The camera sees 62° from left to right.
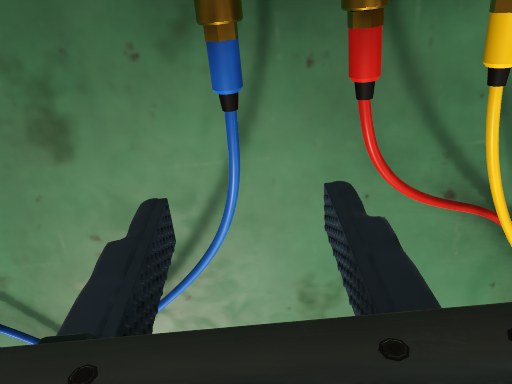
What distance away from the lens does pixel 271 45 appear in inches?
9.94

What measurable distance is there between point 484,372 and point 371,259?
50 mm

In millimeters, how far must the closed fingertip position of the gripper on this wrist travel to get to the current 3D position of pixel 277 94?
124

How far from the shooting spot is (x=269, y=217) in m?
0.304

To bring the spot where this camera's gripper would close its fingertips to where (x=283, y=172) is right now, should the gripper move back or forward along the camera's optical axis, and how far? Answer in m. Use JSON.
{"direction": "forward", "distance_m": 0.125}

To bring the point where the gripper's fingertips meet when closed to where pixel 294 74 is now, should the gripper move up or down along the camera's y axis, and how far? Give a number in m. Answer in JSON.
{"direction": "up", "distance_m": 0.080}

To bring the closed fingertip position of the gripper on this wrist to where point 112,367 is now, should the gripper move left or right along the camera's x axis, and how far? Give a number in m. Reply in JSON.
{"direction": "left", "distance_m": 0.021}

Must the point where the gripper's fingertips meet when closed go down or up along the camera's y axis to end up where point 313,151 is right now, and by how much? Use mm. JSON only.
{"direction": "up", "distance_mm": 35}

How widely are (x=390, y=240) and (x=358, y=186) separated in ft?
0.591

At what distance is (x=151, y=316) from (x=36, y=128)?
20.1 centimetres

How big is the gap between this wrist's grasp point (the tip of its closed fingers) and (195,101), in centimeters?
12.7

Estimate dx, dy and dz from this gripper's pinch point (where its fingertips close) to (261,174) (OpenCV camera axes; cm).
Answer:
(0.7, -2.0, 12.6)

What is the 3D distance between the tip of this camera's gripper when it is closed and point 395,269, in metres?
0.070

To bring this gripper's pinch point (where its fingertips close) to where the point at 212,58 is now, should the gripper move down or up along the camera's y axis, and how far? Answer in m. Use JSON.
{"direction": "up", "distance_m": 0.069}

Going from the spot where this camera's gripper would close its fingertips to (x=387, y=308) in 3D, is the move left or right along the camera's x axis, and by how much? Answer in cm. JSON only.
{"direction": "right", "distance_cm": 3.3}

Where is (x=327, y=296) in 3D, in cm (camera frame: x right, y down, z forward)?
(5.7, 8.3, 33.7)

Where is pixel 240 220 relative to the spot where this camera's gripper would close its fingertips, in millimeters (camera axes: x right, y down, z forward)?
(-8, 12, 141)

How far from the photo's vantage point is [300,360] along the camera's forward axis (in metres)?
0.068

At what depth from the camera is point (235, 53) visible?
193 millimetres

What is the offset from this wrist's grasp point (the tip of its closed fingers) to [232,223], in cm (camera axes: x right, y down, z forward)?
(-1.4, 1.5, 14.2)
